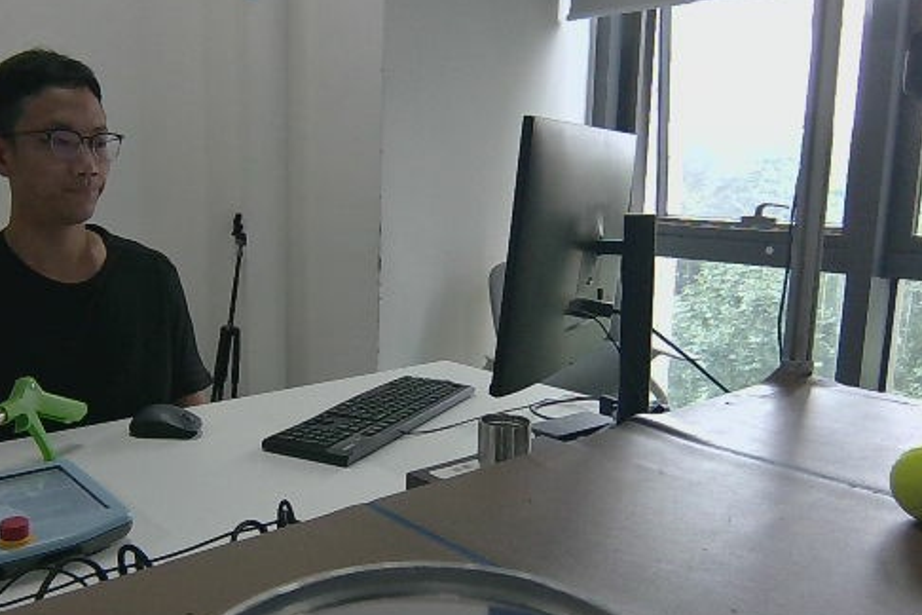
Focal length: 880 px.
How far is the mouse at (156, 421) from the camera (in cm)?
125.4
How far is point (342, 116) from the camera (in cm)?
246.5
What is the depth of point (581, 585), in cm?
63.0
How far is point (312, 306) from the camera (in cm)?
264.6
